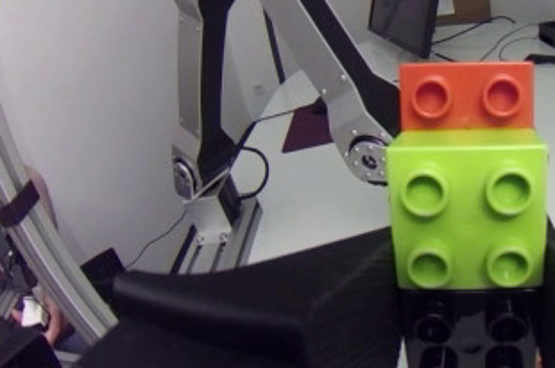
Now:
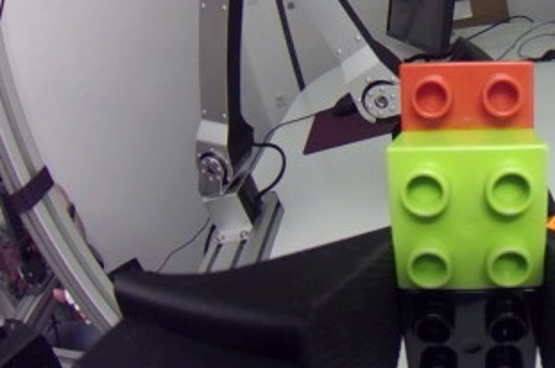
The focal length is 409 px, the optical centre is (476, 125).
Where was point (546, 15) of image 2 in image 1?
[529, 17]
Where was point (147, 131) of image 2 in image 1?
[126, 119]
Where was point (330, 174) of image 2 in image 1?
[310, 175]
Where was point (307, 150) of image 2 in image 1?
[286, 149]
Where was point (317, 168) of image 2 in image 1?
[297, 168]
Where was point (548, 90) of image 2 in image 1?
hidden
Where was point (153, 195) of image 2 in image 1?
[130, 185]
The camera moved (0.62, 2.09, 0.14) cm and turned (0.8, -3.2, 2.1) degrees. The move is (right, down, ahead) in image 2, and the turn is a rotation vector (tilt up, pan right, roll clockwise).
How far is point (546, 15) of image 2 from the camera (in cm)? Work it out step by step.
In image 1: (529, 17)
Lens distortion: small
Without the rotation = (529, 17) rotated by (-0.8, 3.2, -2.1) degrees = (548, 20)
Shift in y = 20 - 15 = 5 px, too small to triangulate
Estimated depth ~ 176.1 cm
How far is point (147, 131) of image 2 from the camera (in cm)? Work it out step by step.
In image 1: (126, 119)
Lens distortion: too large to triangulate
Estimated depth ~ 129.3 cm
